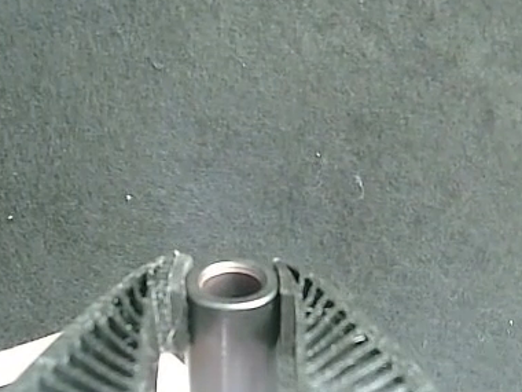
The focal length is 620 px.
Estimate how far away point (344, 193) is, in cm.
25.4
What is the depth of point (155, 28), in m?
0.239
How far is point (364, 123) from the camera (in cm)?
25.5
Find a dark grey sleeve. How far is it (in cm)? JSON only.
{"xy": [231, 354], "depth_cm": 12.2}
